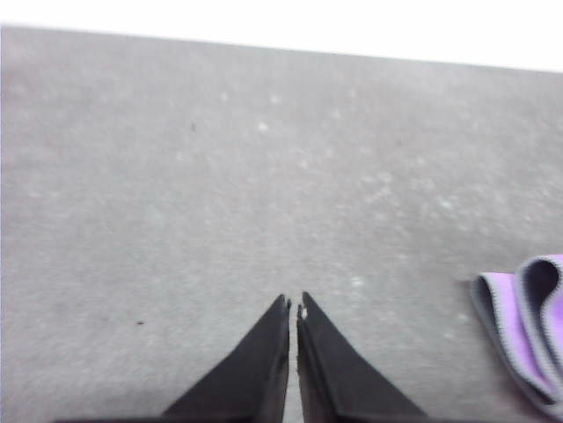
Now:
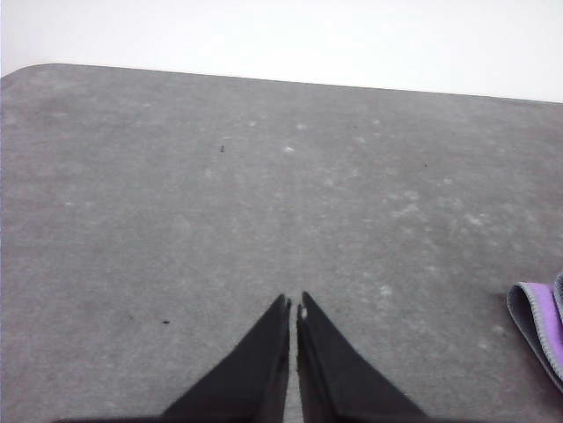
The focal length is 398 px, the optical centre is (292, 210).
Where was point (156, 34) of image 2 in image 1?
out of view
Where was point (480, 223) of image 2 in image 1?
[451, 206]
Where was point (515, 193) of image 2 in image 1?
[486, 173]
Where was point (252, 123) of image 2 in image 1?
[224, 97]
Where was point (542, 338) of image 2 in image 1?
[501, 329]
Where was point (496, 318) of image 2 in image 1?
[461, 306]
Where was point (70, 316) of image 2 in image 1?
[43, 321]
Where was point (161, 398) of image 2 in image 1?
[138, 403]
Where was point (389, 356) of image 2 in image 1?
[358, 349]
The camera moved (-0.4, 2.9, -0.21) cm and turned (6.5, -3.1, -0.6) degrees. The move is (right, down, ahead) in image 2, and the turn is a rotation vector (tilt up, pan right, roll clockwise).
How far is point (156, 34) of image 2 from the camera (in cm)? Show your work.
In image 1: out of view, so can't triangulate
Estimated depth ~ 64.9 cm
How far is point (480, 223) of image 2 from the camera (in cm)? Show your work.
In image 1: (451, 206)
Lens distortion: small
Without the rotation = (451, 206) rotated by (-6.5, 3.1, 0.6) degrees = (477, 254)
Disparity in y = 254 - 223 = 31 px
Pixels from centre = 254 - 210 = 44 px
Depth = (focal length * move down - pixels from centre * move ahead) / disparity = (398 * 2.9 - 44 * (-0.21)) / 31 = (1154.2 - (-9.24)) / 31 = 1163.44 / 31 = 37.5 cm
